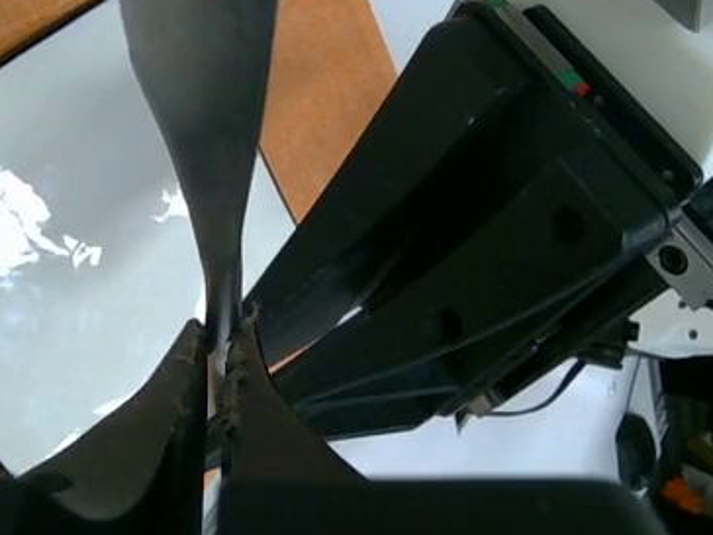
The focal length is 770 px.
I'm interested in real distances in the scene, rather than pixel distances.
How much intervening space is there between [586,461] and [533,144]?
884 mm

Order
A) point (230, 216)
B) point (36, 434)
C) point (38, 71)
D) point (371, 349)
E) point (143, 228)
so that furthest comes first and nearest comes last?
point (143, 228), point (36, 434), point (38, 71), point (371, 349), point (230, 216)

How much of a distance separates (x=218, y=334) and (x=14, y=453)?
0.246 metres

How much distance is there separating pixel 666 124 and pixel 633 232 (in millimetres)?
28

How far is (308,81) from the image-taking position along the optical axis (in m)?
0.475

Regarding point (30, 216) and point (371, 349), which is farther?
point (30, 216)

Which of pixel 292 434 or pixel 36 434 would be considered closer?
pixel 292 434

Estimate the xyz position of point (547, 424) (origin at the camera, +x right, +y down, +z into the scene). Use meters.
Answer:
(0.201, 0.167, 0.861)

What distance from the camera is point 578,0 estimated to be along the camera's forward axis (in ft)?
0.547

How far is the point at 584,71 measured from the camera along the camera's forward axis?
166 millimetres

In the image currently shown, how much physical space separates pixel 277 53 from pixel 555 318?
1.052ft

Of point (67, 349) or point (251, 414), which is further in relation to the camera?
point (67, 349)

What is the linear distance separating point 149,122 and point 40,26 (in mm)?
70

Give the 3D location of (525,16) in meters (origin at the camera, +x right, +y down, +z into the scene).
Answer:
(0.036, -0.055, 0.172)

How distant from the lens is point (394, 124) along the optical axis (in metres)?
0.170

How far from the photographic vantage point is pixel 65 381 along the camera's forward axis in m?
0.352

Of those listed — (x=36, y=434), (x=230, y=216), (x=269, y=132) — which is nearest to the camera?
(x=230, y=216)

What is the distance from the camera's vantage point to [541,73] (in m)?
0.161

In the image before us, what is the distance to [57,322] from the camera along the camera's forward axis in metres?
0.345

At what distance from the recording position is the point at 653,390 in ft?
3.784

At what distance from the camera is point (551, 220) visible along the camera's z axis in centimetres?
15.5

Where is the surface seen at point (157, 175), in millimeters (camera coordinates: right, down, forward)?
(-101, -47, 380)
